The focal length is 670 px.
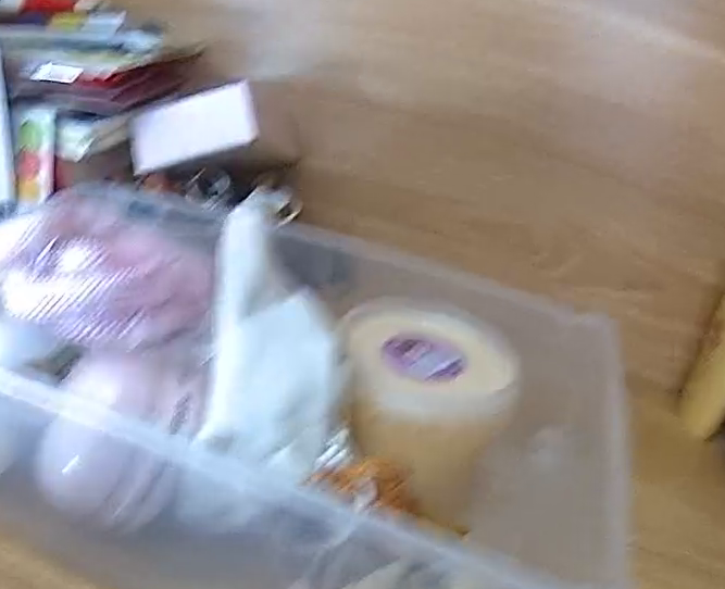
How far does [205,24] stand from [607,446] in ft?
1.119

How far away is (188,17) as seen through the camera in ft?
1.315

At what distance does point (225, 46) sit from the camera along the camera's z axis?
1.327ft

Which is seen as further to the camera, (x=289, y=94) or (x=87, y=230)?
(x=289, y=94)

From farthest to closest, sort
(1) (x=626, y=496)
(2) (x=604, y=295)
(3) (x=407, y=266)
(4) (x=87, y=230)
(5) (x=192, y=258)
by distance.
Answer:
(2) (x=604, y=295) > (3) (x=407, y=266) > (5) (x=192, y=258) > (4) (x=87, y=230) > (1) (x=626, y=496)

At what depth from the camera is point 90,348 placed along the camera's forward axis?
0.202 m

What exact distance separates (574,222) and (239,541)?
1.000 ft

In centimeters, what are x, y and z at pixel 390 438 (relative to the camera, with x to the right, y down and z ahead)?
(0.9, 4.4, 20.6)

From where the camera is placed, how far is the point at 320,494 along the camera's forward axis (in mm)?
146

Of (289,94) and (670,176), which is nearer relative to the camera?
(670,176)

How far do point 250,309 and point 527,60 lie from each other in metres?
0.257

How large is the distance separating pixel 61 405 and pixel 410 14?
311mm

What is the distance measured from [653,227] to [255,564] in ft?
1.060

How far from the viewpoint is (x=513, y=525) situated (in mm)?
260

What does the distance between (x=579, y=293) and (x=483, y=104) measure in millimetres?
125

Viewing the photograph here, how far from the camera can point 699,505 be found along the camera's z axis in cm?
30.9

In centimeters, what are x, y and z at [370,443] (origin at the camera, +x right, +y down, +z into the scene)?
(0.3, 4.6, 20.9)

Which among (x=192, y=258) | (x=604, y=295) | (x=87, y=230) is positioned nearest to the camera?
(x=87, y=230)

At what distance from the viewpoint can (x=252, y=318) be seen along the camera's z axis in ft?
0.649

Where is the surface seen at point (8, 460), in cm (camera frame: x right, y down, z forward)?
(-10.8, 4.9, 18.0)

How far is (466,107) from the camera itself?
1.268 feet

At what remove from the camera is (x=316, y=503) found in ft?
0.473

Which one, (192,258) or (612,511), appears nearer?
(612,511)
